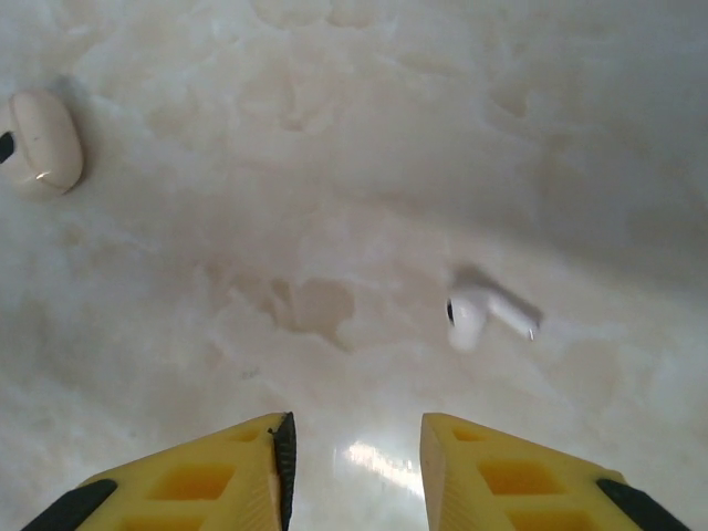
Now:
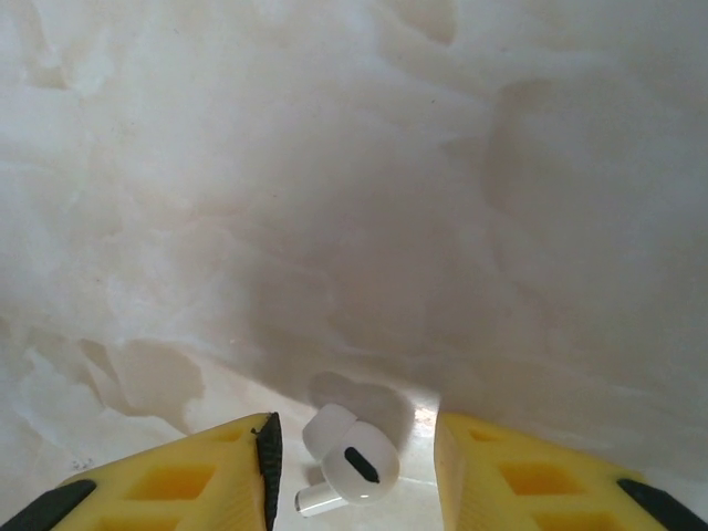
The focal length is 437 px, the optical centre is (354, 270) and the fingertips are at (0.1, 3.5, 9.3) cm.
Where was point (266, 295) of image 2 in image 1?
[407, 248]
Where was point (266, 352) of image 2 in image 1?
[402, 283]
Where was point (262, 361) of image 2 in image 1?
[400, 289]
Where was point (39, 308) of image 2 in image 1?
[247, 259]
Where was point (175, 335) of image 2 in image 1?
[342, 275]
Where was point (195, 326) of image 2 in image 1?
[356, 269]
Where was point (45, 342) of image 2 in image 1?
[246, 283]
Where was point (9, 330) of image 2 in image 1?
[220, 274]
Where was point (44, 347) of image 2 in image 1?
[244, 286]
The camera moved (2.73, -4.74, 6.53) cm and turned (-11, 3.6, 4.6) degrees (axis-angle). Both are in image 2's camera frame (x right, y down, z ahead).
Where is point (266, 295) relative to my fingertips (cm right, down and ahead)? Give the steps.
Same point in image 1: (407, 248)
Lens distortion: small
Corrected for the turn = (407, 248) rotated by (11, -3.6, -4.6) degrees = (375, 159)
Shift in y = 159 - 295 = -136 px
Pixels from centre = 159 - 270 = -111 px
Depth = (focal length * move down - pixels from centre * move ahead) / shift = (437 * (-4.74) - (-111) * 6.53) / (-136) = (-2071.38 - (-724.83)) / (-136) = -1346.55 / (-136) = 9.9 cm
Right of the camera = (x - centre x) * depth / focal length = (266 - 354) * 9.9 / 437 = -2.0 cm
Down from the camera = (y - centre y) * depth / focal length = (295 - 270) * 9.9 / 437 = 0.6 cm
From the fingertips = (right, down, depth) - fingertips = (-2.0, 0.6, 9.9) - (0.1, 3.5, 9.3) = (-2.1, -2.9, 0.6) cm
Would closing now pinch that exact spot? no
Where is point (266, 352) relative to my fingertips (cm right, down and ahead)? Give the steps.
Same point in image 1: (402, 283)
Lens distortion: small
Corrected for the turn = (402, 283) rotated by (11, -3.6, -4.6) degrees = (372, 196)
Shift in y = 196 - 352 = -156 px
Pixels from centre = 196 - 270 = -74 px
Depth = (focal length * move down - pixels from centre * move ahead) / shift = (437 * (-4.74) - (-74) * 6.53) / (-156) = (-2071.38 - (-483.22)) / (-156) = -1588.16 / (-156) = 10.2 cm
Right of the camera = (x - centre x) * depth / focal length = (266 - 354) * 10.2 / 437 = -2.1 cm
Down from the camera = (y - centre y) * depth / focal length = (352 - 270) * 10.2 / 437 = 1.9 cm
From the fingertips = (right, down, depth) - fingertips = (-2.1, 1.9, 10.2) - (0.1, 3.5, 9.3) = (-2.2, -1.6, 0.9) cm
Would closing now pinch that exact spot? maybe
